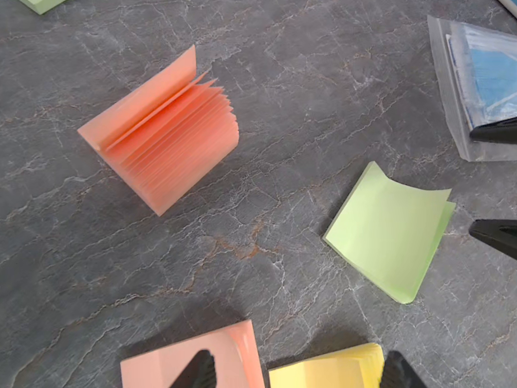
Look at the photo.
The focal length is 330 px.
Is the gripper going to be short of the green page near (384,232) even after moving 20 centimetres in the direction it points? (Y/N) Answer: N.
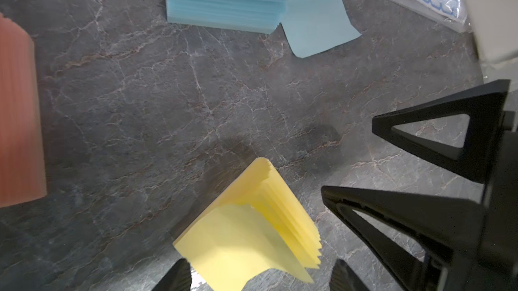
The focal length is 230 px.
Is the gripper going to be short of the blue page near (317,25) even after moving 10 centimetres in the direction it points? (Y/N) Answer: Y.
